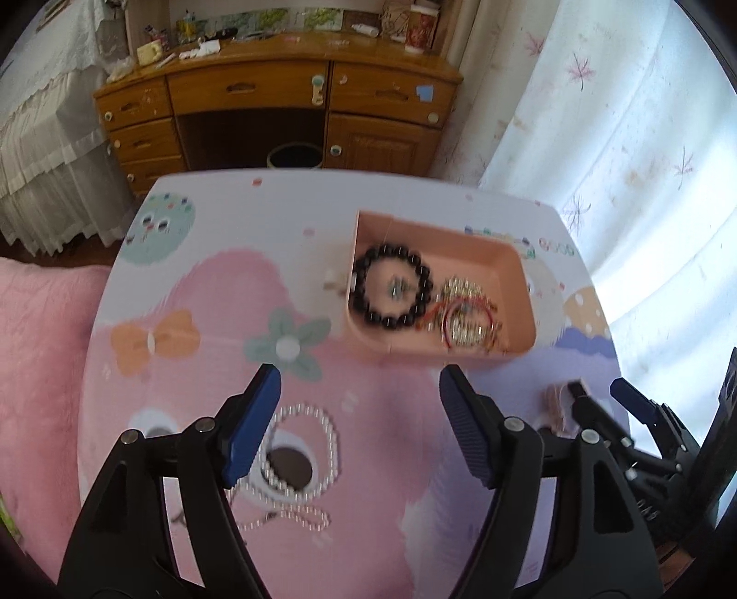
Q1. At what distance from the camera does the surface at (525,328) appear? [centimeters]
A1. 24.0

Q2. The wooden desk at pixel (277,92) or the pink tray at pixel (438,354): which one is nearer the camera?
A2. pink tray

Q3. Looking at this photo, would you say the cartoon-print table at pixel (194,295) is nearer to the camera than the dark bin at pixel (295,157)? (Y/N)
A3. Y.

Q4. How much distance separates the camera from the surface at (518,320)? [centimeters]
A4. 25.4

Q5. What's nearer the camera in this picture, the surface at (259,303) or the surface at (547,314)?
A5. surface at (259,303)

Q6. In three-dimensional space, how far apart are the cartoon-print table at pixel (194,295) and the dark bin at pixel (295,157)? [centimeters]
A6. 98.3

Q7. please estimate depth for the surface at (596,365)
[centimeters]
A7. 26.8

